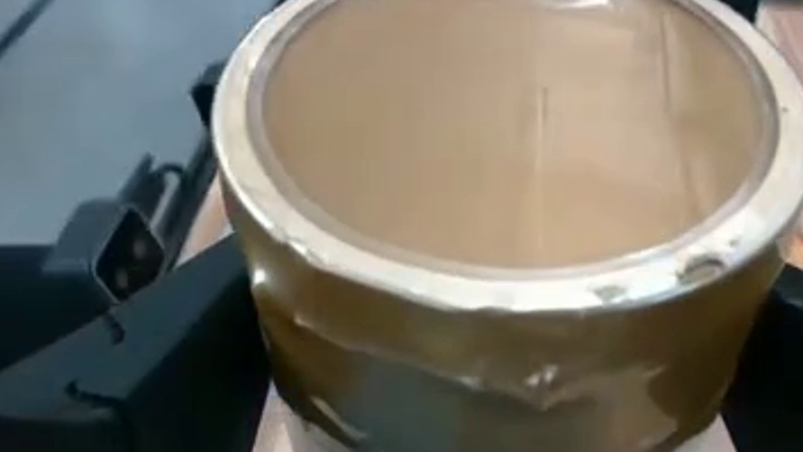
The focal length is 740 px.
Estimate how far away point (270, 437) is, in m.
0.304
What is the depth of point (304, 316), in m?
0.070
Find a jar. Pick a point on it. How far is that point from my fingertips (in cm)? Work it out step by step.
Where the fingertips would meet: at (492, 258), depth ≈ 10.9 cm
Jar: at (523, 179), depth ≈ 8.6 cm
Ahead = object depth - fingertip depth = 8.6 - 10.9 = -2.3 cm
Right of the fingertips ≈ 0.1 cm
Down from the fingertips ≈ -1.3 cm
Straight-line distance = sqrt(ahead^2 + right^2 + down^2) = sqrt((-2.3)^2 + 0.1^2 + (-1.3)^2) = 2.6 cm
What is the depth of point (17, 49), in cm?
215.4
